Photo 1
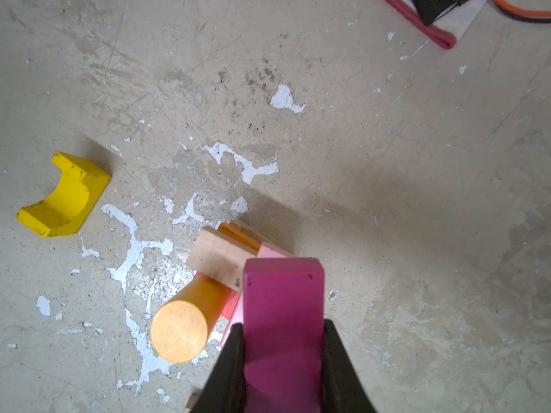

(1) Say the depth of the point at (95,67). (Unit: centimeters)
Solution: 20.9 cm
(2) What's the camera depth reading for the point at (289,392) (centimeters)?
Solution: 8.2 cm
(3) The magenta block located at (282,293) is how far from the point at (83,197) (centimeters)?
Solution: 20.3 cm
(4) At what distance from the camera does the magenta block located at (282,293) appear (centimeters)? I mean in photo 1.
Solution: 8.1 cm
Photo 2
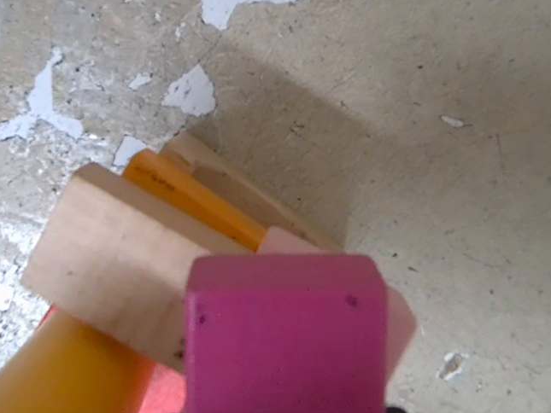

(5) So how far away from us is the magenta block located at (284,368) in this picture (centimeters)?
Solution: 8.5 cm
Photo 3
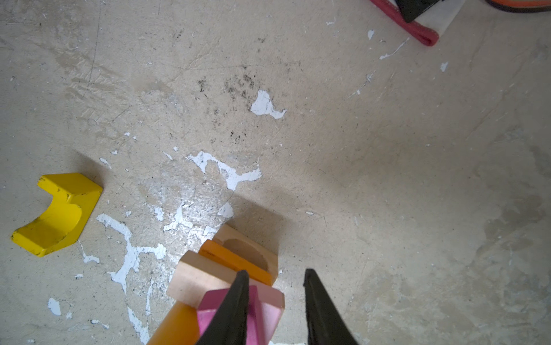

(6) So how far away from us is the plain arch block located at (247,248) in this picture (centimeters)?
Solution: 16.8 cm
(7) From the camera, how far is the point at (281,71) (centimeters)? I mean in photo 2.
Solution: 16.8 cm
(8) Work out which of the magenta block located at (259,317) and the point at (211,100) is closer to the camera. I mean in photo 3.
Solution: the magenta block located at (259,317)
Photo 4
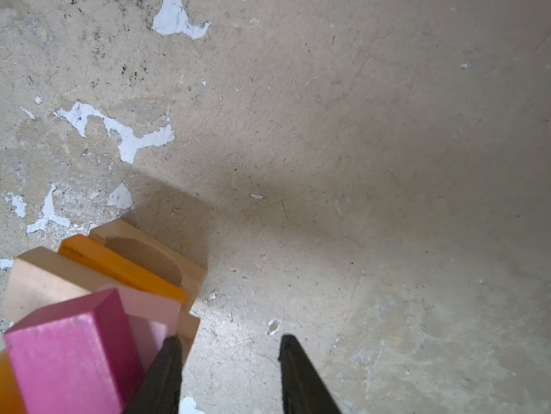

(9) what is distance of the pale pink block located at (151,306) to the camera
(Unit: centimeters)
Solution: 9.3 cm
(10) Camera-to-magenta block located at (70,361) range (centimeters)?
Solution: 7.3 cm
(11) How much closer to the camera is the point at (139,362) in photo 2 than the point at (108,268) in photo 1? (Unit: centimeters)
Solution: 8.2 cm
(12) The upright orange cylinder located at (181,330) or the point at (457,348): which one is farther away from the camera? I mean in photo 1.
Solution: the point at (457,348)
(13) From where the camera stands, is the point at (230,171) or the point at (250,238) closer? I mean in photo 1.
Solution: the point at (250,238)
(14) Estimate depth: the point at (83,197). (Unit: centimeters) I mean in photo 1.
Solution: 19.6 cm
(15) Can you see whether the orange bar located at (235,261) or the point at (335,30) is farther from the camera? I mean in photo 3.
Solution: the point at (335,30)
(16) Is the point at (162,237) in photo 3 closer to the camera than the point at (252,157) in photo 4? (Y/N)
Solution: N
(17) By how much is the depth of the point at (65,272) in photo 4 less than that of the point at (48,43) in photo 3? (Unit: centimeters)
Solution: 7.1 cm
